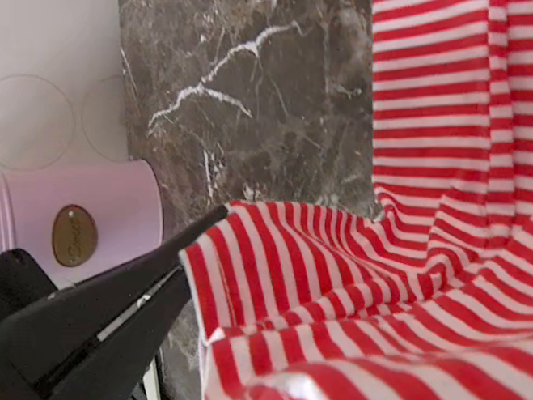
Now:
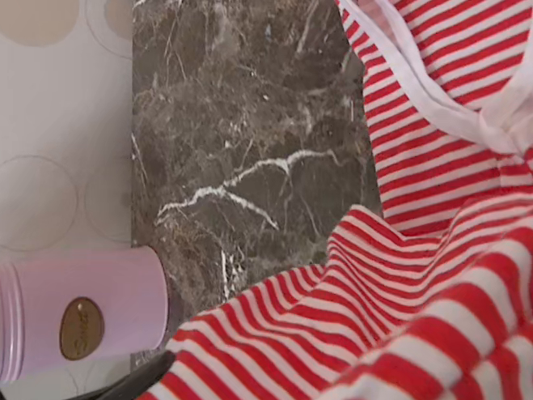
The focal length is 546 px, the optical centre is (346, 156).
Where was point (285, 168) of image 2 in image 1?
[255, 51]
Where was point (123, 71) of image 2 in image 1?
out of view
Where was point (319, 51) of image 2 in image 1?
out of view
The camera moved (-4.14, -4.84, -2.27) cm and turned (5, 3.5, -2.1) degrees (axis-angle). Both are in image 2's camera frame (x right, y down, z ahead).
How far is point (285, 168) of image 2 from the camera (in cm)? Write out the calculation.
In image 1: (255, 51)
Lens distortion: small, but non-square pixels can throw off triangulation
Depth by eye ≈ 41.2 cm
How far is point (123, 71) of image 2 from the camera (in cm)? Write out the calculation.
In image 1: out of view, so can't triangulate
Depth by eye ≈ 70.2 cm
